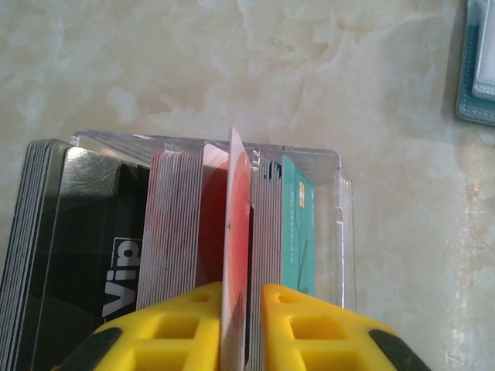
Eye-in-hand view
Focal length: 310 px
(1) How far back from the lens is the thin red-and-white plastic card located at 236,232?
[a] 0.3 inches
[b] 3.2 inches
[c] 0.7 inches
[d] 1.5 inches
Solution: [b] 3.2 inches
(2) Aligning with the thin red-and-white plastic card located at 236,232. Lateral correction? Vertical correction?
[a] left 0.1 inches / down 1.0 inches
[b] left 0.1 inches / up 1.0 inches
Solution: [b] left 0.1 inches / up 1.0 inches
